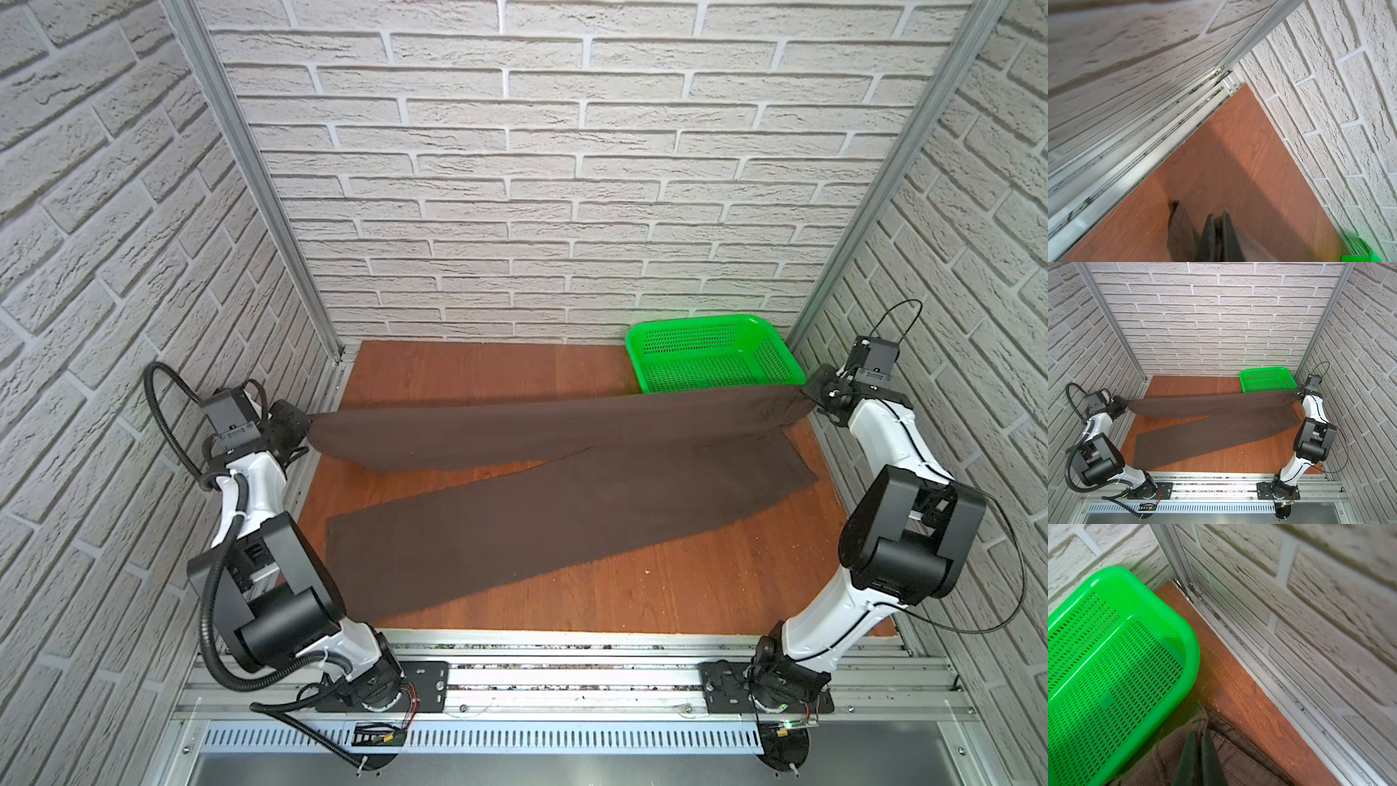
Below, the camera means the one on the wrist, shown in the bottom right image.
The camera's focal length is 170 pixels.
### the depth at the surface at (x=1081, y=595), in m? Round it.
It's about 0.26 meters away.

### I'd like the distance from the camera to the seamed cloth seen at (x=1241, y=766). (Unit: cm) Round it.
I'd say 24 centimeters.

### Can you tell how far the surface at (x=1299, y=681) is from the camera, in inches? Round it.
11 inches.

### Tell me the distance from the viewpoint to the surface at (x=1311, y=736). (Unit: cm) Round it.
Its depth is about 29 centimeters.

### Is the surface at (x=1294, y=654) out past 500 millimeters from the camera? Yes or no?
no

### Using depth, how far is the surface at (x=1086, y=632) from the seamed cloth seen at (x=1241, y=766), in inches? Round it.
Looks like 13 inches.

